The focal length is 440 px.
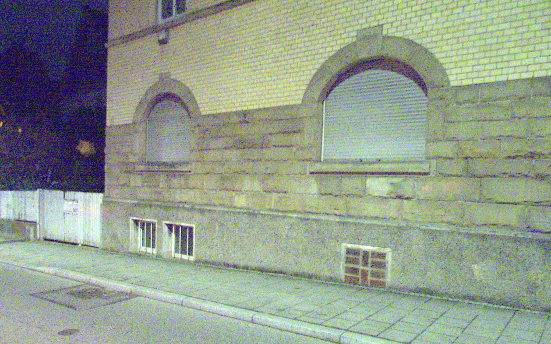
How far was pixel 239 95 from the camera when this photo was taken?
8084mm

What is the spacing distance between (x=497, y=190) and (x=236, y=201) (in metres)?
4.17

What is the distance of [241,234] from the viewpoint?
7.86m

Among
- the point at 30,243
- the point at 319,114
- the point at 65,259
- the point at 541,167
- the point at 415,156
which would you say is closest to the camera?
the point at 541,167

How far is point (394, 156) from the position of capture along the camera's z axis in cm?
659

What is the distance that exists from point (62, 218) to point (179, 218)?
198 inches

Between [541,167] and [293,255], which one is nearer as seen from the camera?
[541,167]

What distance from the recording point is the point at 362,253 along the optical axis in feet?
21.5

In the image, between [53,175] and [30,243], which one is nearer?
[30,243]

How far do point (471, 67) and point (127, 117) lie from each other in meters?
7.31

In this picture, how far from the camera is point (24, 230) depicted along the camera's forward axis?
507 inches

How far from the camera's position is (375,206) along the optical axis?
6482 mm

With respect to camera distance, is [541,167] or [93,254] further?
[93,254]

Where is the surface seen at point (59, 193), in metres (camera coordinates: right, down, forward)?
(-6.23, 0.59, 12.02)

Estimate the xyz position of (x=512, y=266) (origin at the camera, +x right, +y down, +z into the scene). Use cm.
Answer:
(280, 110, 548)

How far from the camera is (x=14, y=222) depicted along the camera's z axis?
1353 centimetres

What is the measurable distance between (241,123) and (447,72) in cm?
354

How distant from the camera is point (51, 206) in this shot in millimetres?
12304

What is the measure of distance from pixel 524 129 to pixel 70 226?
1075 cm

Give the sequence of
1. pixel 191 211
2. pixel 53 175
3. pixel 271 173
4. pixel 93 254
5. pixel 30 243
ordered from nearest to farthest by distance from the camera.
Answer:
pixel 271 173 < pixel 191 211 < pixel 93 254 < pixel 30 243 < pixel 53 175

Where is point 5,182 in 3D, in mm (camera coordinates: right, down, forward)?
(-9811, 343, 14971)

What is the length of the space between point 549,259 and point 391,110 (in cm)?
269

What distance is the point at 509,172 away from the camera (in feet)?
18.3
